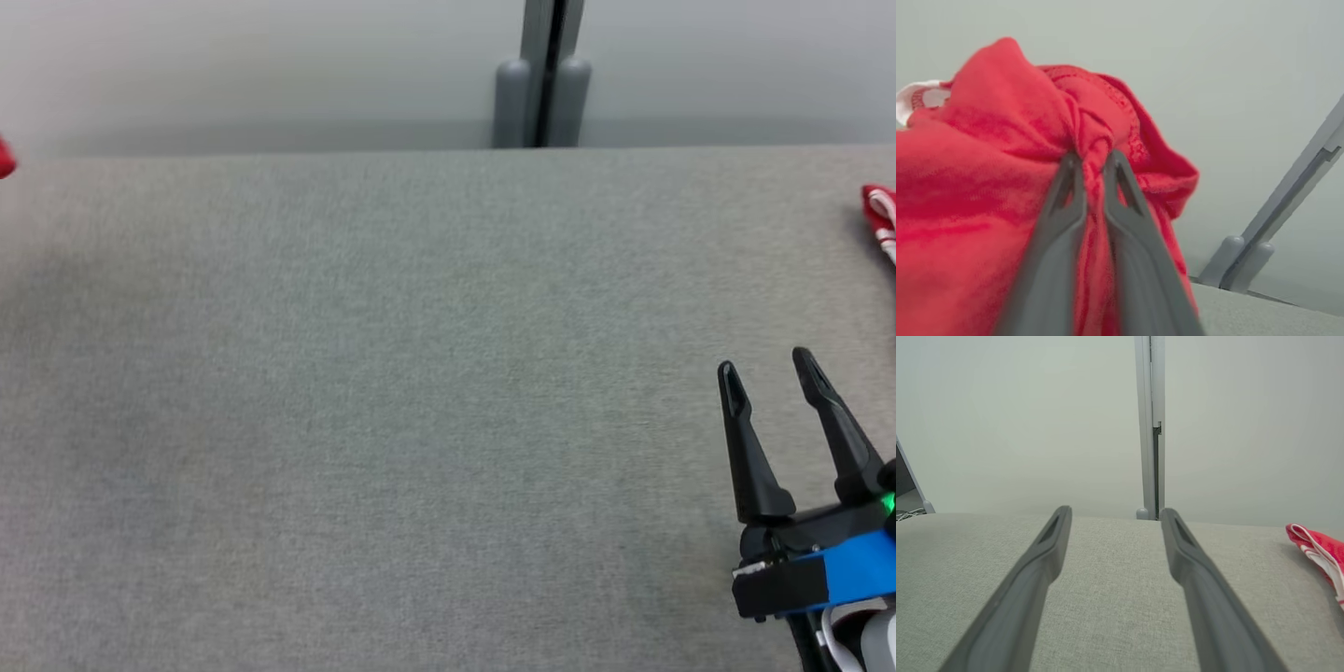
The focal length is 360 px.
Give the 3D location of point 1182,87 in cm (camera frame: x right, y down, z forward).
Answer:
(10.0, -13.1, 58.3)

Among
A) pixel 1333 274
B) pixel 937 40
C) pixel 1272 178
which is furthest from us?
pixel 1333 274

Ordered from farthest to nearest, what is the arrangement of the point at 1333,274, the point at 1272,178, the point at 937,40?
the point at 1333,274
the point at 1272,178
the point at 937,40

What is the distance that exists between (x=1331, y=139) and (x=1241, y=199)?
19.0 cm

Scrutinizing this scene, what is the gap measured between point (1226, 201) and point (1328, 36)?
0.340m

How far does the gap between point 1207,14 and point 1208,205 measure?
0.373 metres

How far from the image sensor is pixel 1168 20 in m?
0.521

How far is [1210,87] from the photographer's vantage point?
58.2 cm

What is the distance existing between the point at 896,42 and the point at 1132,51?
1.289 feet

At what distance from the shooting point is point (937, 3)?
521mm

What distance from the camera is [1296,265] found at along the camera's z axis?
2.719 ft

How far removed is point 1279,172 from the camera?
0.676m

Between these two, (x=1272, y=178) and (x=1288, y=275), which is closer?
(x=1272, y=178)

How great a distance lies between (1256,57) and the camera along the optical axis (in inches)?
21.55

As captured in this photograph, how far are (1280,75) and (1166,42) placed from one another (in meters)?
0.185

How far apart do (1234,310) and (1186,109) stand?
308 millimetres

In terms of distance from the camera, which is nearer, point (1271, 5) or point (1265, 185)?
point (1271, 5)

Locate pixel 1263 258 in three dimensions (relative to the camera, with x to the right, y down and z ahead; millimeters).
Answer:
(309, 197, 818)

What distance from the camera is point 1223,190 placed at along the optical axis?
27.85 inches

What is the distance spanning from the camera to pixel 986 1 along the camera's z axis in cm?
51.6

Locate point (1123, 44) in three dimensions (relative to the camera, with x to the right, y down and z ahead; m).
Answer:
(0.004, -0.190, 0.545)

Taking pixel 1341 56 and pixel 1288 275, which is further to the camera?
pixel 1288 275

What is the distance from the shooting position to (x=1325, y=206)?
72.1 centimetres
